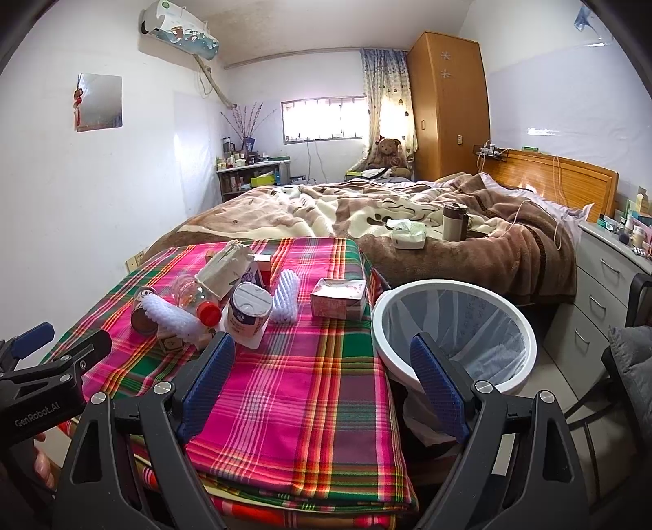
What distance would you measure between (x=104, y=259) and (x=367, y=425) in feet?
5.185

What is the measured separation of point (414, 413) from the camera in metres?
0.241

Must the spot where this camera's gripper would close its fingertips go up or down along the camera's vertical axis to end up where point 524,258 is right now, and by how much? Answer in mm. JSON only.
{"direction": "up", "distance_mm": 78}

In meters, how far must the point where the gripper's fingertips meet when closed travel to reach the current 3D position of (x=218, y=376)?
0.058

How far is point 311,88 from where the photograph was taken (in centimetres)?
230.3

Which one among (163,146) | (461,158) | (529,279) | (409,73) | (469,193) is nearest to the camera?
(529,279)

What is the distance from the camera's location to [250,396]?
0.741 feet

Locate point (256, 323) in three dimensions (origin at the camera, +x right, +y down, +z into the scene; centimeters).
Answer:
(-7.1, 5.9, 27.3)

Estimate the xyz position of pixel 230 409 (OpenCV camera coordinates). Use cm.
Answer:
(-8.9, 13.7, 21.0)

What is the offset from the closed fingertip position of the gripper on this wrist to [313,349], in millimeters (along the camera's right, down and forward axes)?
(-9, 57, 160)

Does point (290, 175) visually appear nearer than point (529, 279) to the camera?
No

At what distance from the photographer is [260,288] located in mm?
289

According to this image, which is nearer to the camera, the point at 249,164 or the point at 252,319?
the point at 252,319

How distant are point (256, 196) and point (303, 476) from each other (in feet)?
4.806

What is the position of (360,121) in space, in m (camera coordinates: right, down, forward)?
(0.460, -1.681, 2.451)

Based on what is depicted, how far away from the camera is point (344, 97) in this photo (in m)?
2.327

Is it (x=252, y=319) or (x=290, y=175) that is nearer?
(x=252, y=319)

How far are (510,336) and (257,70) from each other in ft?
10.760

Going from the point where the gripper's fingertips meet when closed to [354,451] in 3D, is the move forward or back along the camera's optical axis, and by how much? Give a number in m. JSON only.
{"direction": "forward", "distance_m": 0.039}

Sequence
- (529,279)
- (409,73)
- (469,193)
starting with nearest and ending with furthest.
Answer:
(529,279)
(469,193)
(409,73)

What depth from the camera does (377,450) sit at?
16.7 cm

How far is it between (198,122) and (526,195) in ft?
8.765

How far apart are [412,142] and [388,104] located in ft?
1.693

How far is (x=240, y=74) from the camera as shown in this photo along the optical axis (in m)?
2.224

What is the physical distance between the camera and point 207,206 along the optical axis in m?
2.242

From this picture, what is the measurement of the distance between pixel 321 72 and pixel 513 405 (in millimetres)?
3141

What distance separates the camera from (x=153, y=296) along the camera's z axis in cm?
29.9
